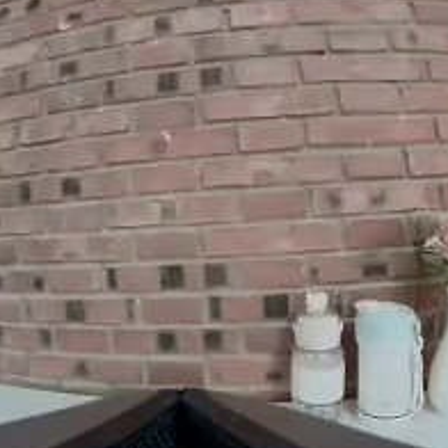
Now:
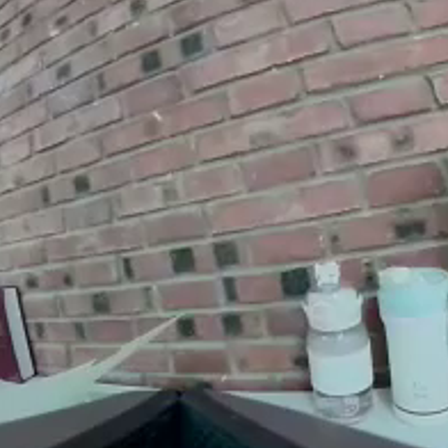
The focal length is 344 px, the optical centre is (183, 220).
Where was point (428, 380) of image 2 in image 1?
[392, 392]
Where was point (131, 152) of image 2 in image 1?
[132, 165]
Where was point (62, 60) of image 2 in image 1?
[69, 57]
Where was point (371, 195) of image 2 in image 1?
[348, 239]
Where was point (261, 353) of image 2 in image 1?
[237, 367]
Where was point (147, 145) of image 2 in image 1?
[150, 161]
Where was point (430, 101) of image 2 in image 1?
[404, 170]
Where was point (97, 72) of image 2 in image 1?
[107, 78]
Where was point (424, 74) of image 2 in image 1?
[402, 147]
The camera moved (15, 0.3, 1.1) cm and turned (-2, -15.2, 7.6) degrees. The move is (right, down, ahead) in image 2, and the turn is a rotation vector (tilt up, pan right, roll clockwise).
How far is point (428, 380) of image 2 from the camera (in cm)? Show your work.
Same point in image 1: (392, 392)
Lens distortion: too large to triangulate
Depth by eye ≈ 31.4 cm
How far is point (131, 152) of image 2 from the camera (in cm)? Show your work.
Same point in image 1: (132, 165)
Lens distortion: small
Without the rotation = (132, 165) rotated by (2, 15.2, -7.6) degrees = (216, 154)
Parallax in x = 216 − 131 = 85 px
Pixels from centre = 216 − 183 = 33 px
Depth = (focal length × move right − pixels from centre × move ahead) / parallax = (344 × 15 − 33 × 1.1) / 85 = (5160 − 36.3) / 85 = 5123.7 / 85 = 60.3 cm
